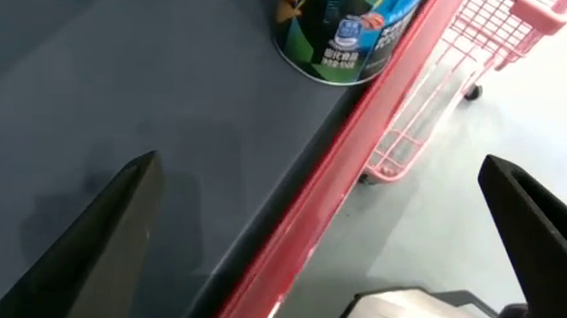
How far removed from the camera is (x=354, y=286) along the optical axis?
115.4 cm

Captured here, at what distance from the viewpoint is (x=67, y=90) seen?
0.647ft

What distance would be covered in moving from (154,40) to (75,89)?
0.151 ft

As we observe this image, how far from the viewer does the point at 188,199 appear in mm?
179

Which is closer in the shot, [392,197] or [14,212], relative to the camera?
[14,212]

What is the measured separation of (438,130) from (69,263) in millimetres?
1399

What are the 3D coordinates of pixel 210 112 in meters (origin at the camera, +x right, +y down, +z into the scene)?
(-0.035, -0.022, 0.200)

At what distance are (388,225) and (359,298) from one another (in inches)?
14.89

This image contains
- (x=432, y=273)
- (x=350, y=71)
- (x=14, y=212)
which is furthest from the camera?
(x=432, y=273)

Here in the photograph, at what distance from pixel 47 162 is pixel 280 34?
0.409 feet

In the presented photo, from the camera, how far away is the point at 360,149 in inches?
8.76

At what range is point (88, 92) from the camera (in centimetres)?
19.8

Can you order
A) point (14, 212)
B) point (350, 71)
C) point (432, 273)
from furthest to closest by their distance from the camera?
point (432, 273) > point (350, 71) > point (14, 212)

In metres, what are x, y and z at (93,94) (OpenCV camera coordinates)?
(-0.090, -0.030, 0.198)

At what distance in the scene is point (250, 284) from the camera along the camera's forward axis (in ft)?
0.549

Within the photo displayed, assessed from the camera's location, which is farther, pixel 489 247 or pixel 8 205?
pixel 489 247

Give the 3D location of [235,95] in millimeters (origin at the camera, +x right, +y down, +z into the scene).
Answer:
(-24, -31, 206)

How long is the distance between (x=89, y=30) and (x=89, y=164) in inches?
2.98

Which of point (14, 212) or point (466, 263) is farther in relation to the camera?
point (466, 263)

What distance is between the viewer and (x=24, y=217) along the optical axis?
0.169 meters

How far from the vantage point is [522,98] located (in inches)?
56.84

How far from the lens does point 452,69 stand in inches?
57.17

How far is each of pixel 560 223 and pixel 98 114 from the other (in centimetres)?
18.4
